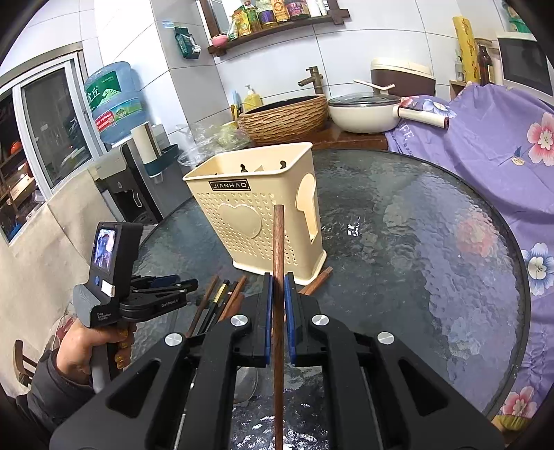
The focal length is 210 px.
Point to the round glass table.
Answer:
[416, 242]

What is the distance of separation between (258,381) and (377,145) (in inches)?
27.79

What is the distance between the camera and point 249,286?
0.280 metres

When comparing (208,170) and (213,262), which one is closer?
(208,170)

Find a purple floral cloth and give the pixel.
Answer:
(485, 145)

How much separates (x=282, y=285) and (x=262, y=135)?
2.544 ft

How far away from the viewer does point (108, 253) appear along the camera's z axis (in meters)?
0.163

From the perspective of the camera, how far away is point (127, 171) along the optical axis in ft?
2.392

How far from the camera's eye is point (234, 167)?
27.6cm

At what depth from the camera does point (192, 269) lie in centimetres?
33.9

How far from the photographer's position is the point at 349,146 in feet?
2.150

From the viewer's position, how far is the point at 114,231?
17.2 cm

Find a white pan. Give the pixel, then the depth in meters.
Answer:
(364, 114), 0.588 meters

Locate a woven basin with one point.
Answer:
(284, 118)

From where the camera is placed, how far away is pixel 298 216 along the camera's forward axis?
7.86 inches

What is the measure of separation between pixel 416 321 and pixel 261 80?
4.009 feet

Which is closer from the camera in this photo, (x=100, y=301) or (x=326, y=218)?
(x=100, y=301)

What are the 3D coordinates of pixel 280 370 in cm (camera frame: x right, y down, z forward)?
(0.2, 8.6, 10.2)

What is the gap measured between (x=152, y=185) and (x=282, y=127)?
62.1 centimetres

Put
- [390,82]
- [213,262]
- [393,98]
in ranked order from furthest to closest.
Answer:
[390,82], [393,98], [213,262]

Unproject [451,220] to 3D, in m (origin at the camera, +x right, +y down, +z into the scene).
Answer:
(0.285, -0.005, 0.261)

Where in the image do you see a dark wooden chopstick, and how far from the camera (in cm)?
(279, 235), 12.1 cm

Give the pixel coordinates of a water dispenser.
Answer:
[114, 104]
